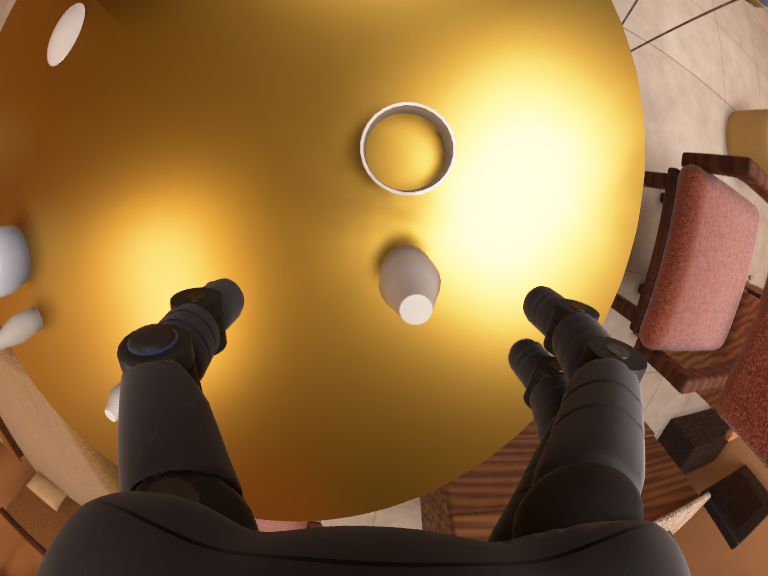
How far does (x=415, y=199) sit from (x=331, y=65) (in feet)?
0.563

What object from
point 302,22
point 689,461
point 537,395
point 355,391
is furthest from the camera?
point 689,461

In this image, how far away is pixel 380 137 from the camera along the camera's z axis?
29.8 centimetres

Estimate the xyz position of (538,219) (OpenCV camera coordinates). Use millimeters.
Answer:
(175, -78, 325)

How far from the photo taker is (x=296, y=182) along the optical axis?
31.5cm

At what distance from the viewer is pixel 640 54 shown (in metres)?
0.784

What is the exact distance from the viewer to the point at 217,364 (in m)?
0.397

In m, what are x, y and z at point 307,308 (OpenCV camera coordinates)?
(-0.090, 0.024, 0.365)

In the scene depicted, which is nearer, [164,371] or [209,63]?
[164,371]

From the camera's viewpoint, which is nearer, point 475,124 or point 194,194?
point 475,124

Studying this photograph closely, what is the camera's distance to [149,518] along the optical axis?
0.082 ft

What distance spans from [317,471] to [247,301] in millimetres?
321

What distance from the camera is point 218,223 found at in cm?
32.9

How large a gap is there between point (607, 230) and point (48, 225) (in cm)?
86.5

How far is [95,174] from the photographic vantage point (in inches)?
11.77

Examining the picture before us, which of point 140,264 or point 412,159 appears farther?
point 140,264

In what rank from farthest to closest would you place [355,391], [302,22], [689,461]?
[689,461] → [355,391] → [302,22]

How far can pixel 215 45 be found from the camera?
0.832ft

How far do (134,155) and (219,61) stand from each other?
0.537 feet

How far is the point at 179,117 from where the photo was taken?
0.283 m

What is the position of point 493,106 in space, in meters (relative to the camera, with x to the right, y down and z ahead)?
(0.116, -0.191, 0.283)

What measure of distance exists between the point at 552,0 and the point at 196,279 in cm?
56.3

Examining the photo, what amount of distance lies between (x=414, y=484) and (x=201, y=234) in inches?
20.21
